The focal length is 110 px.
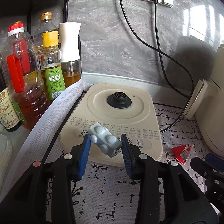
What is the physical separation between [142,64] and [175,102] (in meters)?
0.162

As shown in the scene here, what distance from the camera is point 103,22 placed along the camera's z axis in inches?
8.23

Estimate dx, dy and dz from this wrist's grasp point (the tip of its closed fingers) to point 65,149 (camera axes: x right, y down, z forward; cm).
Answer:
(-5.9, 2.4, 1.0)

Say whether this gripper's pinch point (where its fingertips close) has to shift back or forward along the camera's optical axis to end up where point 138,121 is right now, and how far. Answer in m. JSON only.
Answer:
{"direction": "forward", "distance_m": 0.067}

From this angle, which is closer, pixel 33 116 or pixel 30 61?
pixel 30 61

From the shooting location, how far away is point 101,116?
7.87 inches

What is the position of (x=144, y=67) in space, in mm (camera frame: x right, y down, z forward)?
(97, -127, 278)

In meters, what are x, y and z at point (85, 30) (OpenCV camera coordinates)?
(-0.069, -0.228, 0.226)

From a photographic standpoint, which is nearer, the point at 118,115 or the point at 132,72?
the point at 118,115

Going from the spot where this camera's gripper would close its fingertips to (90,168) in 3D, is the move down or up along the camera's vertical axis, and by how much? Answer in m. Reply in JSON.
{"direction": "down", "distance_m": 0.056}

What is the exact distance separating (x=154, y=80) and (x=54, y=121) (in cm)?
29.2

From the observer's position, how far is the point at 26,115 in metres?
0.158

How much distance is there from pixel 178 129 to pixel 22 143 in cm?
35.7

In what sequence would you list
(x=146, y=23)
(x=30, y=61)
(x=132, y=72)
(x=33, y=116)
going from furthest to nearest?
(x=132, y=72), (x=146, y=23), (x=33, y=116), (x=30, y=61)

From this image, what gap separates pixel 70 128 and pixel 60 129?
0.044 m

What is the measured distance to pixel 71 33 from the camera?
0.584ft

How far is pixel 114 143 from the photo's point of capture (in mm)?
110

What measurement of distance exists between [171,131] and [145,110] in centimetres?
8.5

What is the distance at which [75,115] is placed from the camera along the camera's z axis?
19.3 cm

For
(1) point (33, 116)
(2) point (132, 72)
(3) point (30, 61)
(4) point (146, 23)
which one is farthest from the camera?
(2) point (132, 72)

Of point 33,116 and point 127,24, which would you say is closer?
point 33,116

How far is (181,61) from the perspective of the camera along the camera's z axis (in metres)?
0.241

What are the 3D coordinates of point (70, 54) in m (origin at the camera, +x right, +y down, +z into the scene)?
(-0.096, -0.137, 0.213)

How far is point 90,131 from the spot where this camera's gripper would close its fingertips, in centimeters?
2.1

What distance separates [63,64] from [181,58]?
0.327 metres

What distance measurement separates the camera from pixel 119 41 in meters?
0.241

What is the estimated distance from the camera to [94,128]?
12.2cm
